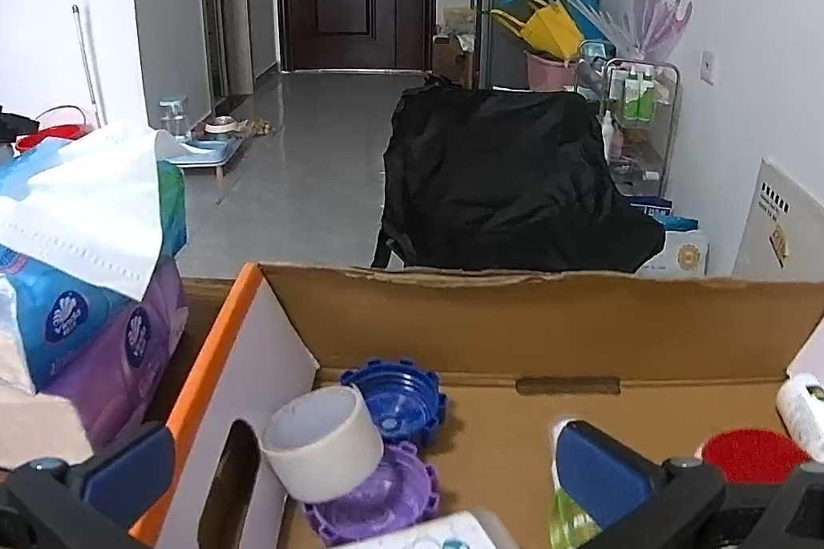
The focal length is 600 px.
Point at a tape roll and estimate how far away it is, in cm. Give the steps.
Pixel: (325, 441)
Opposite edges: (271, 470), (373, 421)
Apparent size = sqrt((373 - 271)**2 + (470 - 421)**2) = 113 px
Physical size ~ 4.4 cm
Depth = focal length * physical size / apparent size = 600 * 4.4 / 113 = 23.4 cm
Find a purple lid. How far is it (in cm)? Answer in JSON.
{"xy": [378, 498], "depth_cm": 22.4}
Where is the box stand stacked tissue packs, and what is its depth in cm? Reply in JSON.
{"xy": [42, 291], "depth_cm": 20.3}
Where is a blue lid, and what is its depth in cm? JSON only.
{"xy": [393, 394], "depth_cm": 27.7}
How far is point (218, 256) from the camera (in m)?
2.023
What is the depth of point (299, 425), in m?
0.239
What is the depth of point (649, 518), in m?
0.076
